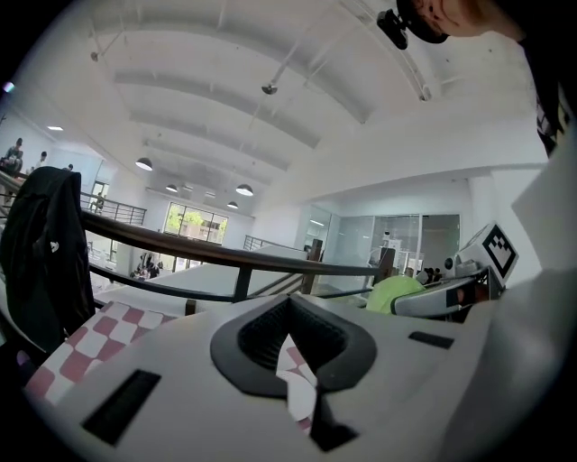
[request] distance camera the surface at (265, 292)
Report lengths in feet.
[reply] Approx. 7.1 ft
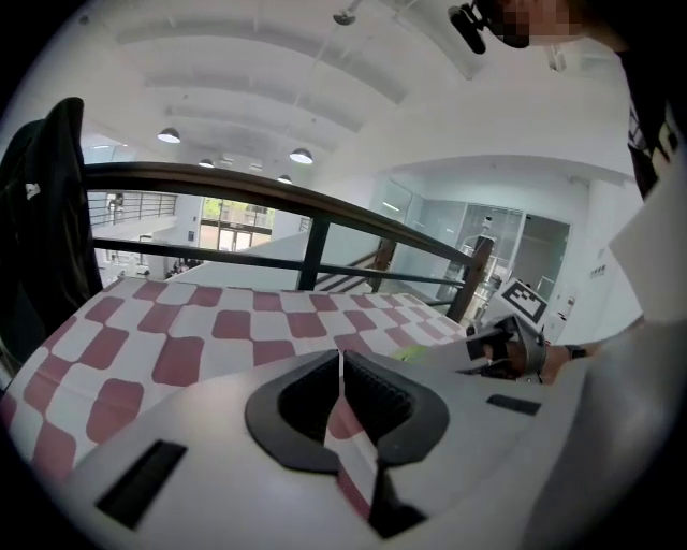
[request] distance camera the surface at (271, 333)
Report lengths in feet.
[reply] Approx. 0.8 ft
